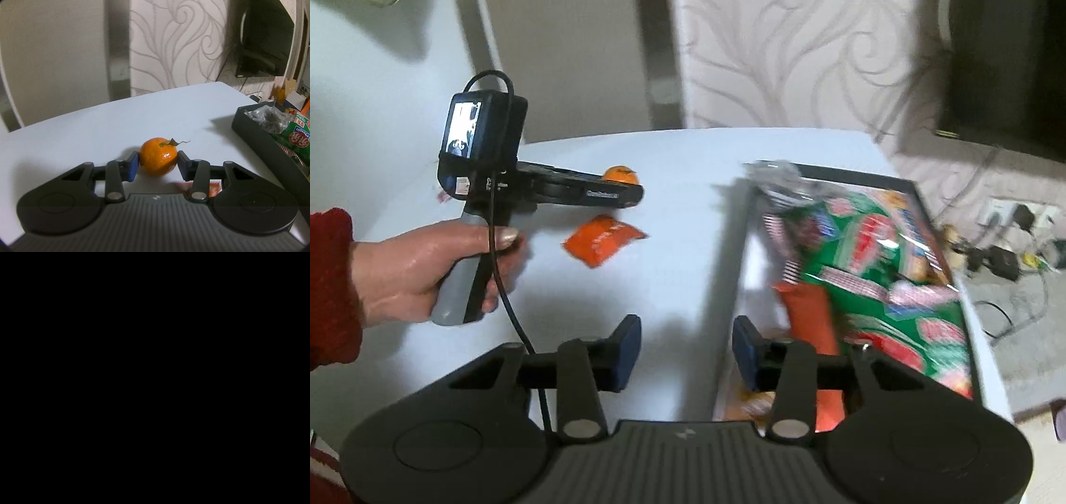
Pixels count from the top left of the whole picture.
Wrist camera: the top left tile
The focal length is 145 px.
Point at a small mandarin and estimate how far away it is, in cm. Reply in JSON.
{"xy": [158, 155], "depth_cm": 12.7}
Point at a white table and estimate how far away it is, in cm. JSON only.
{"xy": [97, 126], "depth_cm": 22.9}
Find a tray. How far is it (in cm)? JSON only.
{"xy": [249, 132], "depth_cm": 20.0}
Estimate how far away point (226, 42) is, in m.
0.504
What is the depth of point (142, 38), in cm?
36.3
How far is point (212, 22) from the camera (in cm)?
42.2
